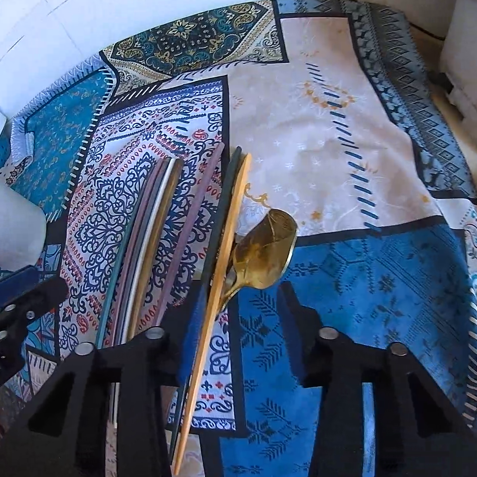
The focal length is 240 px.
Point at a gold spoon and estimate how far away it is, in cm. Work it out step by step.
Position in the image: (261, 257)
Edge pixels: (236, 245), (274, 282)
Size in the image = √((274 − 236)² + (282 − 245)²) = 53 px
Actual size ≈ 3.0 cm
Distance = focal length × actual size ÷ size in the image = 240 × 3.0 ÷ 53 = 13.6 cm
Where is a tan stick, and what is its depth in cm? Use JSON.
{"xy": [240, 185], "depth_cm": 17.1}
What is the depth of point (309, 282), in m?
0.148
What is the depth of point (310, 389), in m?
0.123
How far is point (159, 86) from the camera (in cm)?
25.0
